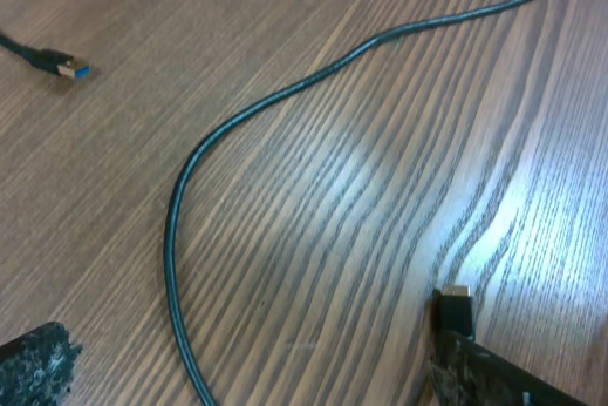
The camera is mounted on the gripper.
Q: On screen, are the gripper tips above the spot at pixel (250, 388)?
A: yes
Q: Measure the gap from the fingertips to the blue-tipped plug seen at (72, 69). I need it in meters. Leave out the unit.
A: 0.185
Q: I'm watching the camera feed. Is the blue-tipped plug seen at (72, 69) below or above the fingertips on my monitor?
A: above
